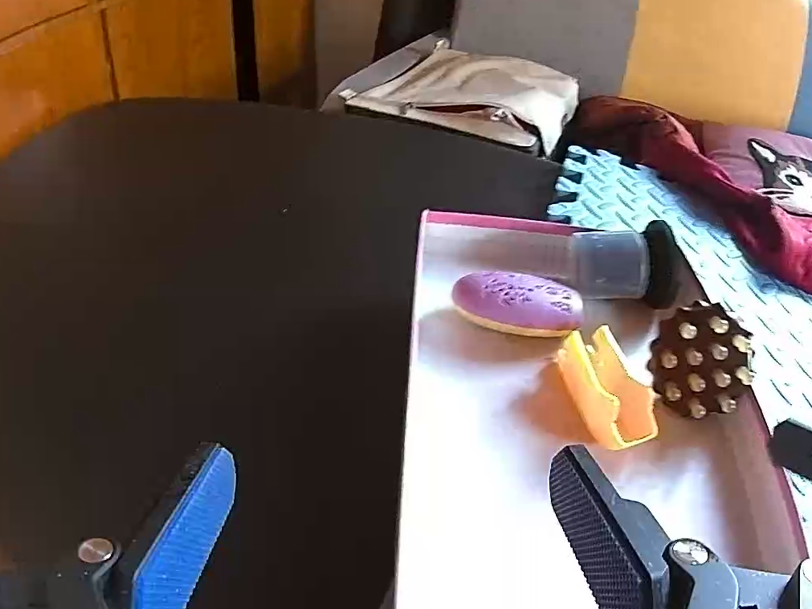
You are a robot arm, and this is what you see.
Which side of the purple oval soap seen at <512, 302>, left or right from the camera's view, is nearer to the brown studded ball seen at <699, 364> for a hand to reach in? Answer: right
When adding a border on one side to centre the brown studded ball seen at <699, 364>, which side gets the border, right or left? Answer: right
